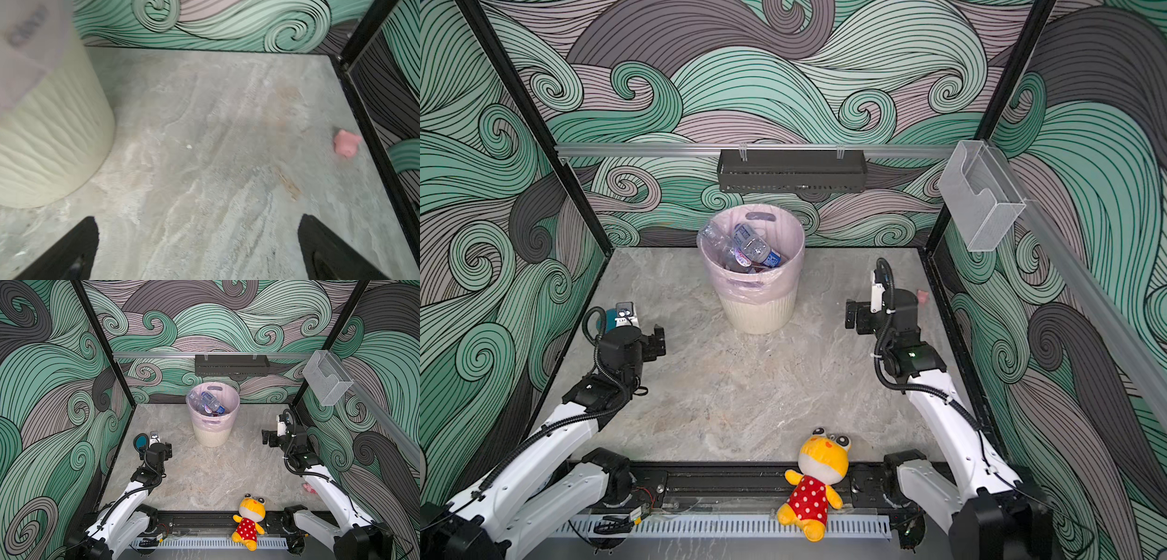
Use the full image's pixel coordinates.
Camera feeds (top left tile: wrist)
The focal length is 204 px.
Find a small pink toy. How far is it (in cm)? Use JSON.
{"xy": [346, 144], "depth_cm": 33.7}
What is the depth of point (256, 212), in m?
0.303
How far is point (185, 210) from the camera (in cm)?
30.6
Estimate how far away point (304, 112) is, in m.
0.402
